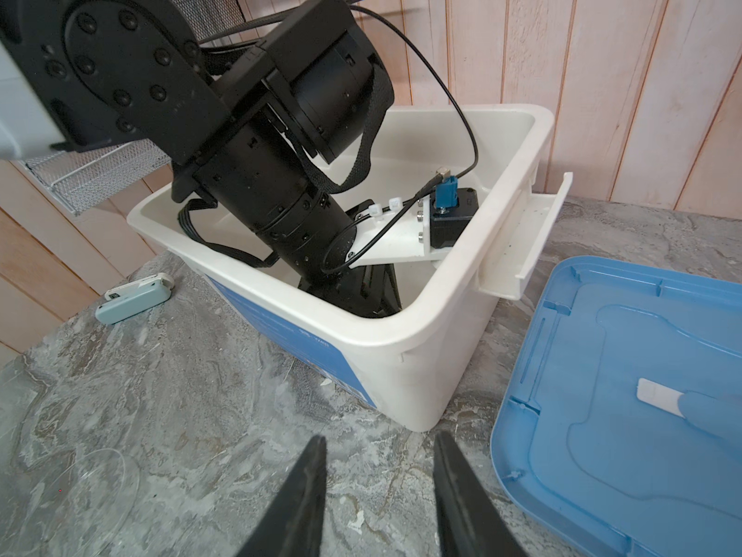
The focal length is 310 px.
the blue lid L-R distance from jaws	right by 22.3 centimetres
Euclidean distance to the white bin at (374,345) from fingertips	4.3 centimetres
